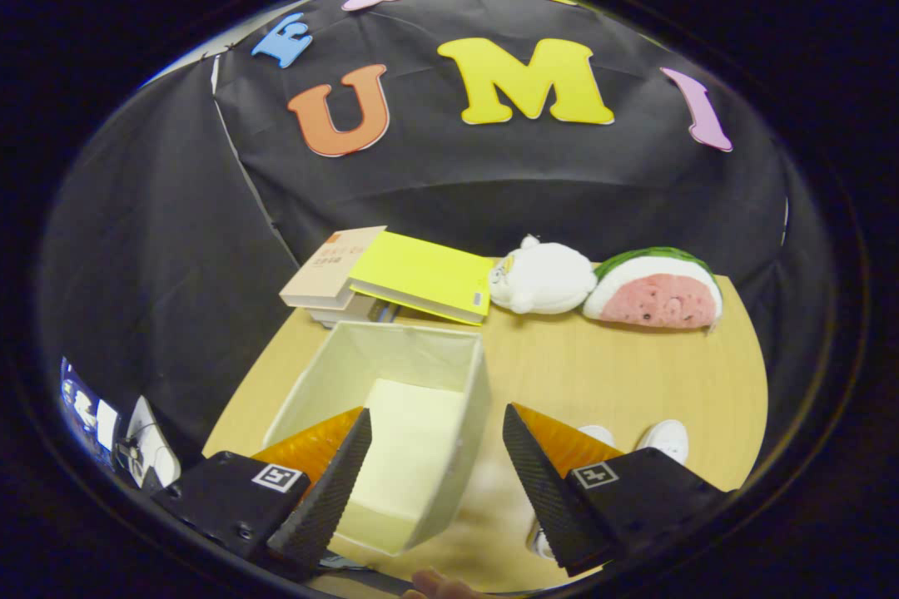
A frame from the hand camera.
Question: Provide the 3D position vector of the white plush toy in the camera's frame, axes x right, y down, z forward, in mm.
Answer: 171, -48, 413

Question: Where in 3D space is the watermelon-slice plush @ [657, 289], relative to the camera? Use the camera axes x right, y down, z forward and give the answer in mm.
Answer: 349, -28, 317

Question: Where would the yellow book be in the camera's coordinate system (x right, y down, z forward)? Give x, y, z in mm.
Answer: -40, -71, 513

